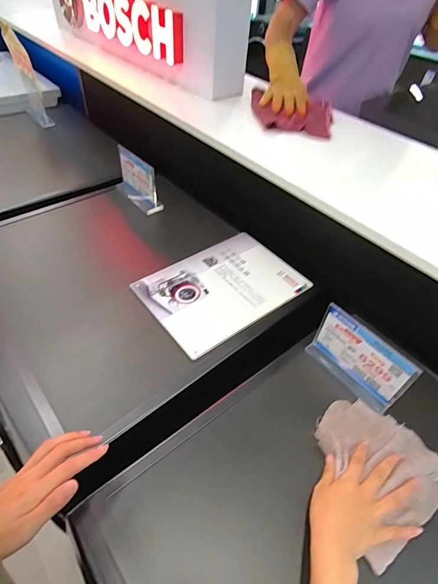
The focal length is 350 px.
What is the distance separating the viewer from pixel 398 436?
0.484 meters

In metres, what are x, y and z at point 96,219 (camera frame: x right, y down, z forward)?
(-0.303, -0.179, 0.854)

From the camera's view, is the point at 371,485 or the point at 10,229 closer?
the point at 371,485

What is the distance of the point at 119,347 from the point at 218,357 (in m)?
0.168

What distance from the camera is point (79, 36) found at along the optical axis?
46.03 inches

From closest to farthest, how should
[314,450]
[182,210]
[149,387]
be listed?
1. [314,450]
2. [149,387]
3. [182,210]

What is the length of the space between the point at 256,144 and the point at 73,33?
36.53 inches

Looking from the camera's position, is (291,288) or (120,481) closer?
(120,481)

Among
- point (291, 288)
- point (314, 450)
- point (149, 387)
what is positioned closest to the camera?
point (314, 450)

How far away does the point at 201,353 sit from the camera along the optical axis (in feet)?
1.876

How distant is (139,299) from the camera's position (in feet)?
2.145

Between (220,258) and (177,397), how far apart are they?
32.0cm

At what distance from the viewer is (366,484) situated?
429mm

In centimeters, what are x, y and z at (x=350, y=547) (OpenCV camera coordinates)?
(13.8, 26.7, 36.1)

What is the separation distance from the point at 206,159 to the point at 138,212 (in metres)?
0.212

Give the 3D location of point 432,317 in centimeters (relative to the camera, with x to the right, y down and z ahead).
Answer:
(48.3, 5.7, 78.1)

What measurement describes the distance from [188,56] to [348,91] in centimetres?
54.6

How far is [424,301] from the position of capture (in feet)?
2.568

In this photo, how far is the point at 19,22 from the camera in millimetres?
1627

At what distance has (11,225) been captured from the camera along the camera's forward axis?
803mm

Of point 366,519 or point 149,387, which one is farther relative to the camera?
point 149,387

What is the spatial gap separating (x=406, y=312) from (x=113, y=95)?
1003 mm

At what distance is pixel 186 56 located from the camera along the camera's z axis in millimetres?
841
